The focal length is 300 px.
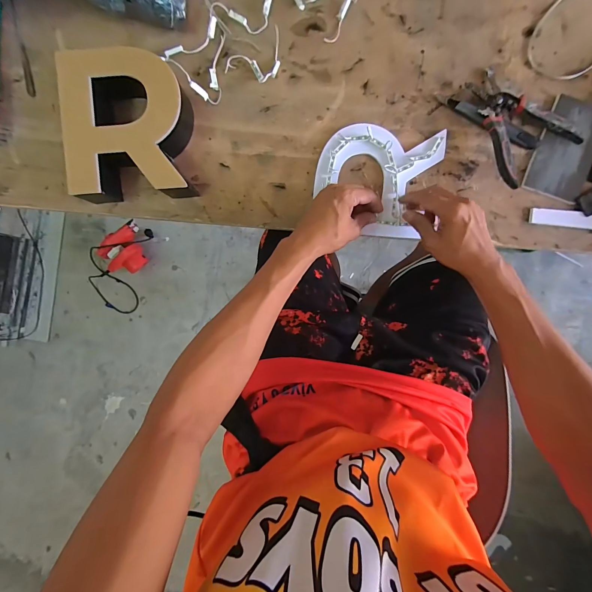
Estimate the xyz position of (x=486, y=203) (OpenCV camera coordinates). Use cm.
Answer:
(27.8, -13.5, 43.7)

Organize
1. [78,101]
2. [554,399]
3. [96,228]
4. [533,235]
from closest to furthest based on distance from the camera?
[554,399] → [78,101] → [533,235] → [96,228]

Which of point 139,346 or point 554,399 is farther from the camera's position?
point 139,346

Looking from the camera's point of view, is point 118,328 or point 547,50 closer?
point 547,50

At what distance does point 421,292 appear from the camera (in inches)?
19.35

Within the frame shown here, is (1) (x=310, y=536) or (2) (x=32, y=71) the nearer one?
(1) (x=310, y=536)

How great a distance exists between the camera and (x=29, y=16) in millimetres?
434

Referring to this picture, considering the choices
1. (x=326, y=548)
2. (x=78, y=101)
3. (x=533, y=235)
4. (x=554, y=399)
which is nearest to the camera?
(x=326, y=548)

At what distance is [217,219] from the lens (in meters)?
0.45

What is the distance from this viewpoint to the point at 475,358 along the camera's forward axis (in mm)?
423

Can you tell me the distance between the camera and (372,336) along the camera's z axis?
439 millimetres

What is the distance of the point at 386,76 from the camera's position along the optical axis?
1.417 feet

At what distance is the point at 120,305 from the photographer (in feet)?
4.02

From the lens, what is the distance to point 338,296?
484 mm

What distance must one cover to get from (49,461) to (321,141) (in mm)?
1740

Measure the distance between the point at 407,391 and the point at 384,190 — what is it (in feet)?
0.94

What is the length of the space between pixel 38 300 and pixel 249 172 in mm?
1284

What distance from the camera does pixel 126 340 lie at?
4.066ft

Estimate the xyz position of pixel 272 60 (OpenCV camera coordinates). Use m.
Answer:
(-0.033, -0.342, 0.435)

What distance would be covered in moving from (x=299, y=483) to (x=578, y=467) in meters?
0.25

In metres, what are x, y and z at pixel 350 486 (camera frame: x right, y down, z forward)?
(0.045, 0.159, 0.250)

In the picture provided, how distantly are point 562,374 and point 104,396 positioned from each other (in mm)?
1449

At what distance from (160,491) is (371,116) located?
19.77 inches
